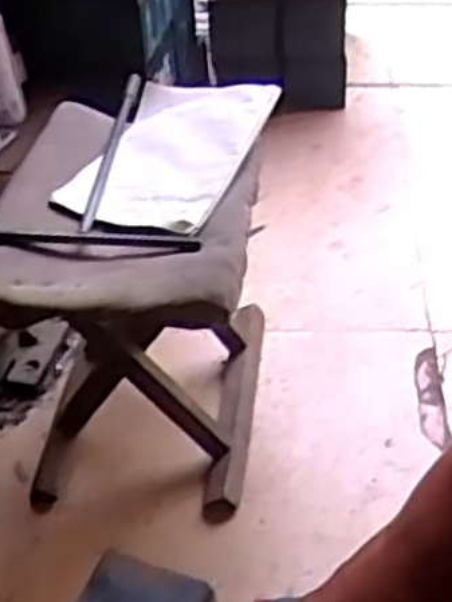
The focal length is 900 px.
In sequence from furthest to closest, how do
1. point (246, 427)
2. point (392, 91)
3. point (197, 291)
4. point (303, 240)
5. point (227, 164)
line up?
1. point (392, 91)
2. point (303, 240)
3. point (246, 427)
4. point (227, 164)
5. point (197, 291)

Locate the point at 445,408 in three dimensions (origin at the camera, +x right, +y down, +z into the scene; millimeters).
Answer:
(243, 119, 987)

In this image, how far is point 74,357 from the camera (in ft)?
3.536

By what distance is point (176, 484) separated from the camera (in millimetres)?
947

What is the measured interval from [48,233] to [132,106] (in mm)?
237

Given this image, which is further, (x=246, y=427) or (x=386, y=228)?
(x=386, y=228)

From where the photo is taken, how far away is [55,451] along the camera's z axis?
963 mm

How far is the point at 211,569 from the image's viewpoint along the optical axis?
2.860ft

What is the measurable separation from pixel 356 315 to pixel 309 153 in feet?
1.281

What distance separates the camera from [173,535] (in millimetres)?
909

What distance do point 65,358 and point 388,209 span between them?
51.3 centimetres

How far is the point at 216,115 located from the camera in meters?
0.887

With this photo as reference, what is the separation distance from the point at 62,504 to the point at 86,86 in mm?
687

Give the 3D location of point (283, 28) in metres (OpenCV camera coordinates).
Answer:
(0.095, -0.451, 1.470)

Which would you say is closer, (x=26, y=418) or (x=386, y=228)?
(x=26, y=418)

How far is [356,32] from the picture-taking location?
1.692 meters

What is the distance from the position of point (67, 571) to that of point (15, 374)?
0.831ft

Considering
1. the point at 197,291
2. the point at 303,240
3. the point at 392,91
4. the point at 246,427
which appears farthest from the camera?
the point at 392,91

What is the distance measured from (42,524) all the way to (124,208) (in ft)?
1.091

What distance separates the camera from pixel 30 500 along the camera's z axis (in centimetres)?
93.1

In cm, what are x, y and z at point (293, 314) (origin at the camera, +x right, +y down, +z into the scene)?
(8.4, 1.6, 111.7)

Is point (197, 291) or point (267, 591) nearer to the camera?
point (197, 291)

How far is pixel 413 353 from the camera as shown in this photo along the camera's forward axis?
1.065 meters
